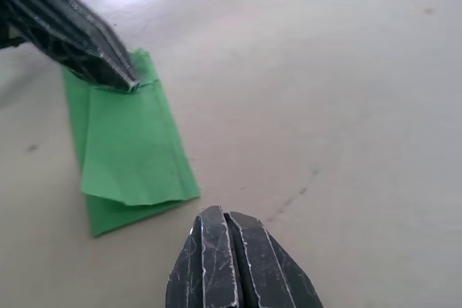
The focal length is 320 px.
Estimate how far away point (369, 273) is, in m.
0.097
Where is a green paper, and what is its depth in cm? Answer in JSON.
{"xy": [136, 171], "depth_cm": 12.7}
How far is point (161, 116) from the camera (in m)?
0.144
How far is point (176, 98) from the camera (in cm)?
15.4
